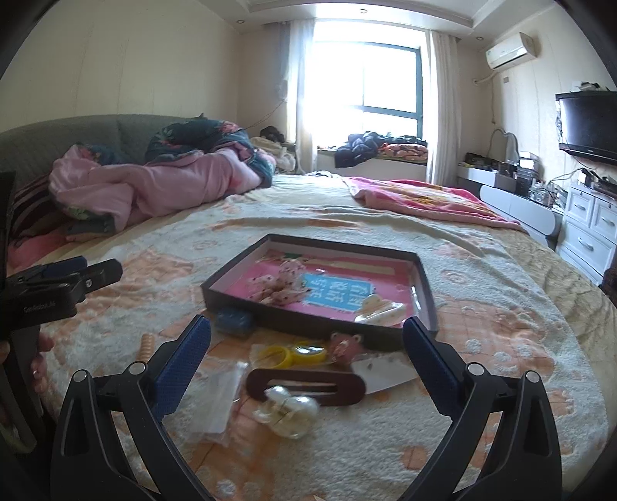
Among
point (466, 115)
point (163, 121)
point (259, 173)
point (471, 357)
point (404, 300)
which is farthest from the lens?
point (466, 115)

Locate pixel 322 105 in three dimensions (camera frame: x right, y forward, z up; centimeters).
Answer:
(22.9, 278.3, 202.7)

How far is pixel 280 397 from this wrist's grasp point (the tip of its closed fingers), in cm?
7.8

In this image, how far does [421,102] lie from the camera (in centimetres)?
268.7

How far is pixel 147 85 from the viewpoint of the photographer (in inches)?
48.55

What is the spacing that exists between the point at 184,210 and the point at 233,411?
0.851m

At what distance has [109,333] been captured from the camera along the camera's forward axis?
22.6cm

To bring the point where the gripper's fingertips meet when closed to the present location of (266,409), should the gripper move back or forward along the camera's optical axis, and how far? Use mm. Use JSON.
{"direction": "forward", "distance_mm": 20}

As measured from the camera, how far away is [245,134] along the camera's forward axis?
1441mm

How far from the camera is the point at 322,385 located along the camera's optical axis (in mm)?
187

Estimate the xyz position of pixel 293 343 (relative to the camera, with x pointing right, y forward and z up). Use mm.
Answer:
(-14, 257, -104)

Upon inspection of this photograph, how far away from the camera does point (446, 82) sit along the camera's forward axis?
1.931m

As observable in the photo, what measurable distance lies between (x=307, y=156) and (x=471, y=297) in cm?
262.0

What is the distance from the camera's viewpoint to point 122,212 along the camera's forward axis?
63.2 cm

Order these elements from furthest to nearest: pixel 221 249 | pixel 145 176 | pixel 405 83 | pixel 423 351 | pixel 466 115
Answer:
pixel 405 83, pixel 466 115, pixel 145 176, pixel 221 249, pixel 423 351

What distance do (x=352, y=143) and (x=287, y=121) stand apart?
2.813 ft

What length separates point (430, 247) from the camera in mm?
540

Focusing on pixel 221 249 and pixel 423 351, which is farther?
pixel 221 249

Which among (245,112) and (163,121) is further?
(245,112)

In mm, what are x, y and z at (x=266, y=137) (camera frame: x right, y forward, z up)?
(-475, 2607, 1399)

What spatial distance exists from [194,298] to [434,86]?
3.202 m

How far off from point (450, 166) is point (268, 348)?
9.977 feet

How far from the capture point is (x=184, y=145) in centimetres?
116.7

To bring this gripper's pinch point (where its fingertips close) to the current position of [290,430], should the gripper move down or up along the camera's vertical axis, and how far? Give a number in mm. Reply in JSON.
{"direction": "down", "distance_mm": 93}

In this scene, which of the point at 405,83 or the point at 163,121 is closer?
the point at 163,121

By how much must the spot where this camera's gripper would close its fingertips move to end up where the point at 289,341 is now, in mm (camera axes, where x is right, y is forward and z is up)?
(-20, 132, -66)

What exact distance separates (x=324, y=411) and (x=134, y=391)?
0.168 m
